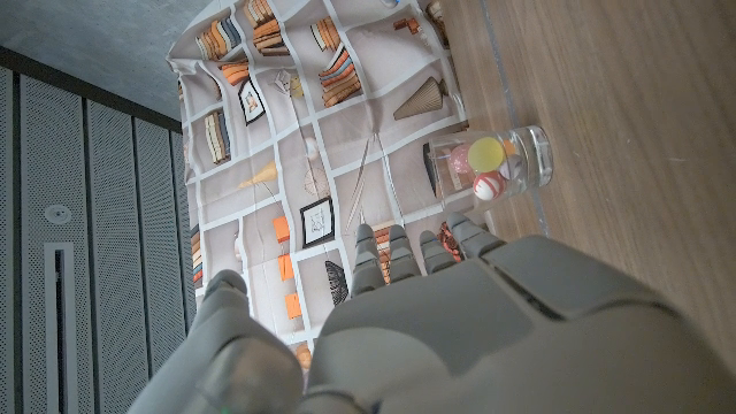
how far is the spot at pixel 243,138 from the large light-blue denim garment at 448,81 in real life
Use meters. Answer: There isn't a large light-blue denim garment in this view.
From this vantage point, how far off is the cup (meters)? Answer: From the lens, the cup is about 0.267 meters away.
